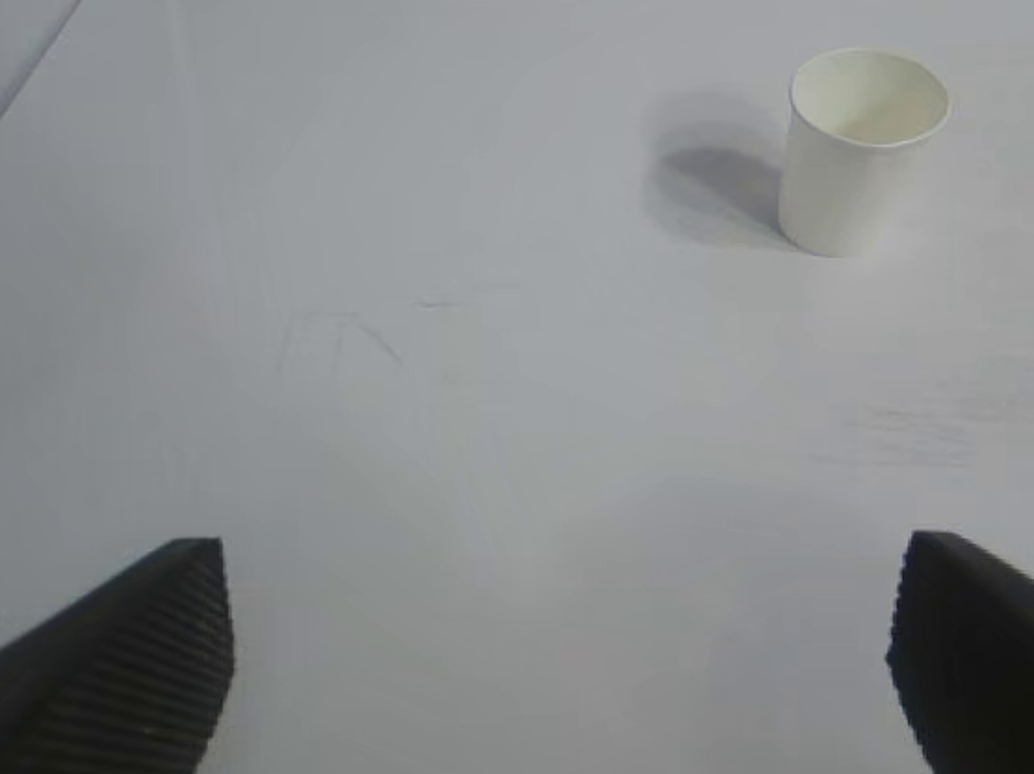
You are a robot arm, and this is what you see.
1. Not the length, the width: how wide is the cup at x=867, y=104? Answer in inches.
About 2.6 inches.
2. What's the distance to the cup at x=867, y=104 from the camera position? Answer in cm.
About 49.9 centimeters.
